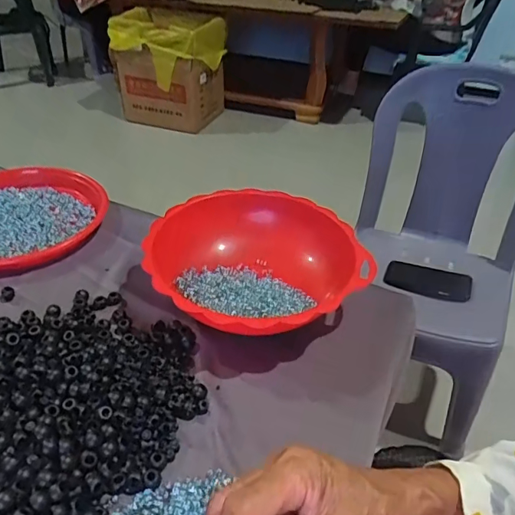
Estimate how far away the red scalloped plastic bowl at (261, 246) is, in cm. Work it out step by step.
Edge pixels: (141, 264), (377, 265)
Physical span ~ 27.9 cm
Span in the image = sqrt((377 - 141)**2 + (265 - 264)**2) = 236 px
Focal length ~ 470 px
Distance from the camera = focal length * physical span / span in the image = 470 * 27.9 / 236 = 55.6 cm
